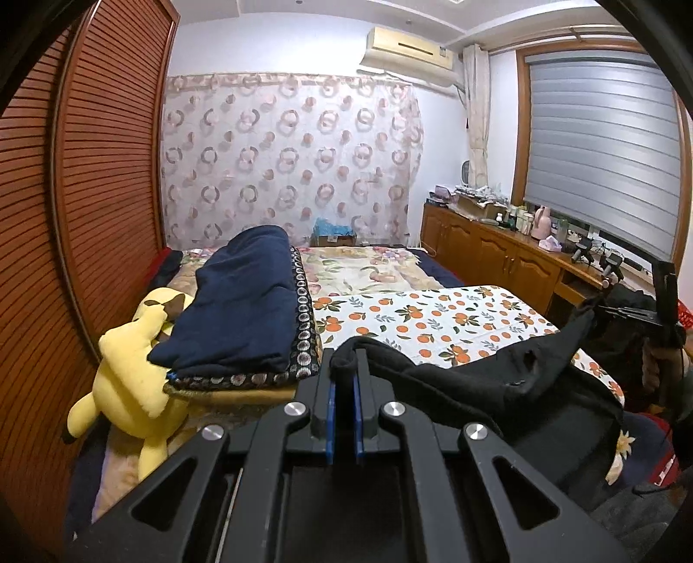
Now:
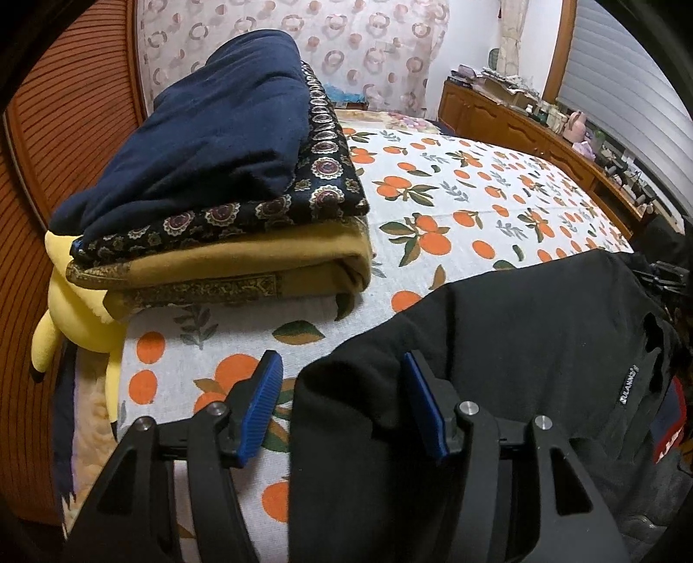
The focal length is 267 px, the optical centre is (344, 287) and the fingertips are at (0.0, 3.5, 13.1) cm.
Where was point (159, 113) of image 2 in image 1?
[204, 294]
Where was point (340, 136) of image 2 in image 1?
[312, 334]
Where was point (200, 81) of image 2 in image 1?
[228, 273]
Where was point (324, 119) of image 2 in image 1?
[304, 318]
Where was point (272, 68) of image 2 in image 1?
[271, 281]
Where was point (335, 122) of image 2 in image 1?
[310, 320]
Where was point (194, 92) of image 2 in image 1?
[226, 284]
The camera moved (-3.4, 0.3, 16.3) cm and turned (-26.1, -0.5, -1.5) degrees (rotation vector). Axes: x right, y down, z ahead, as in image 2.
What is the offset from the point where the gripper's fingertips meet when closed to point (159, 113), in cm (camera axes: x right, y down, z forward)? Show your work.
In image 1: (204, 294)
Lens distortion: too large to triangulate
Depth ~ 14.7 cm
Right of the camera ~ -15.7 cm
Down from the camera ~ -14.8 cm
From the fingertips = (right, down, depth) - fingertips = (-15.7, -14.8, 14.7) - (0.0, 3.5, 13.1) = (-15.7, -18.3, 1.6) cm
Between the fingers? no
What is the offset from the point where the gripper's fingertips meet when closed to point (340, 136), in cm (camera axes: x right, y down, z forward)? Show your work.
In image 1: (312, 334)
Lens distortion: too large to triangulate
Depth ~ 14.4 cm
Right of the camera ~ -0.2 cm
Down from the camera ~ -9.3 cm
From the fingertips = (right, down, depth) - fingertips = (-0.2, -9.3, 14.4) - (0.0, 3.5, 13.1) = (-0.2, -12.8, 1.3) cm
Between the fingers? no
